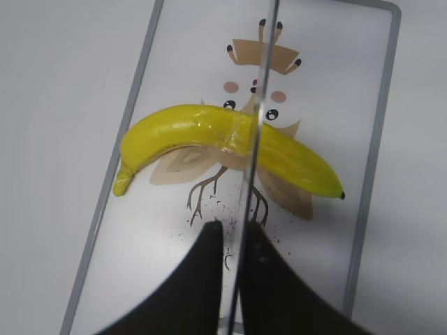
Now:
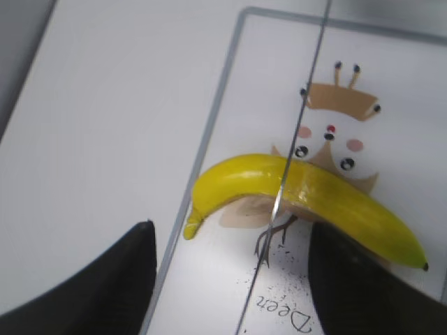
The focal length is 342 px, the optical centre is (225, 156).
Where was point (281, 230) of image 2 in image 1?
[212, 181]
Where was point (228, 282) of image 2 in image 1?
[162, 235]
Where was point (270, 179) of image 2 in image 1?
[201, 128]
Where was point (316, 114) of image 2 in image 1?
[242, 70]
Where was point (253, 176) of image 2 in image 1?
[184, 126]
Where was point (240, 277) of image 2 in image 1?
[175, 229]
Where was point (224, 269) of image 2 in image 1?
[158, 223]
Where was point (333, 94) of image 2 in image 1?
[258, 49]
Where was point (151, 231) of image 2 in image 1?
on the gripper
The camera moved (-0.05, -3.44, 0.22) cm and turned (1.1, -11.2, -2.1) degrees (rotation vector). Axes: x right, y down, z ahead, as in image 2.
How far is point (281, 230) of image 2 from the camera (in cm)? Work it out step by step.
In image 1: (212, 181)
Lens distortion: small
Corrected for the turn = (212, 181) rotated by (-1.1, 11.2, 2.1) degrees = (278, 189)
Shift in y = 189 - 230 = -41 px
Pixels from centre = 189 - 156 = 33 px
Depth = (focal length * move down - pixels from centre * move ahead) / shift = (342 * (-3.44) - 33 * 0.22) / (-41) = (-1176.48 - 7.26) / (-41) = -1183.74 / (-41) = 28.9 cm
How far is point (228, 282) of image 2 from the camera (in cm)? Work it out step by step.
In image 1: (162, 235)
Lens distortion: small
Corrected for the turn = (162, 235) rotated by (-1.1, 11.2, 2.1) degrees = (226, 239)
Shift in y = 239 - 282 = -43 px
Pixels from centre = 239 - 156 = 83 px
Depth = (focal length * move down - pixels from centre * move ahead) / shift = (342 * (-3.44) - 83 * 0.22) / (-43) = (-1176.48 - 18.26) / (-43) = -1194.74 / (-43) = 27.8 cm
